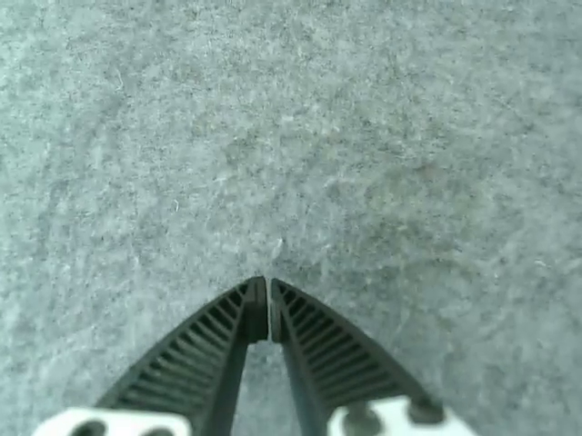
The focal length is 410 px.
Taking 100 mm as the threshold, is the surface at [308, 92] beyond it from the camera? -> Yes
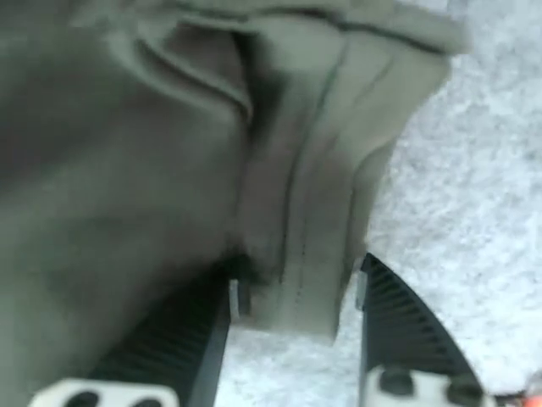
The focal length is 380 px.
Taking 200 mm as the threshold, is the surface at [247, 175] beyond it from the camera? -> No
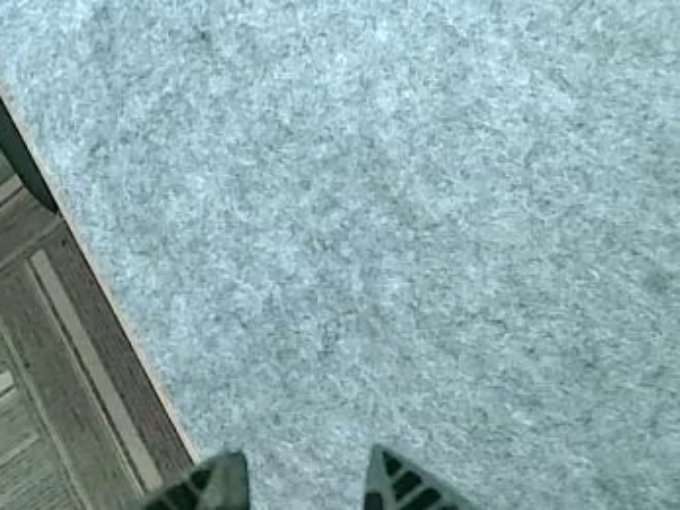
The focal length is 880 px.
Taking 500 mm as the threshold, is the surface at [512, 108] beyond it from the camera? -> No
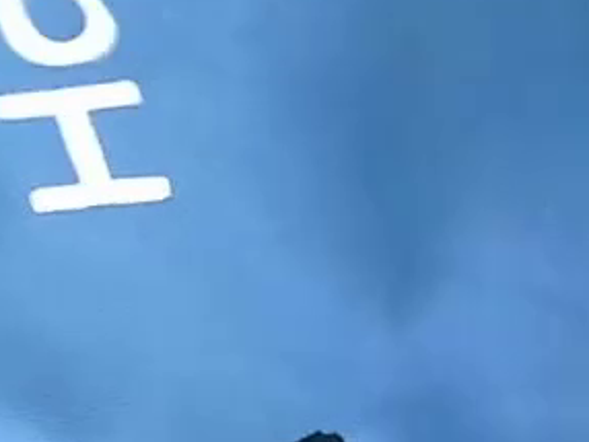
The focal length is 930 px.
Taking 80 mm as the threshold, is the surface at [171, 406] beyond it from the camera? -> Yes
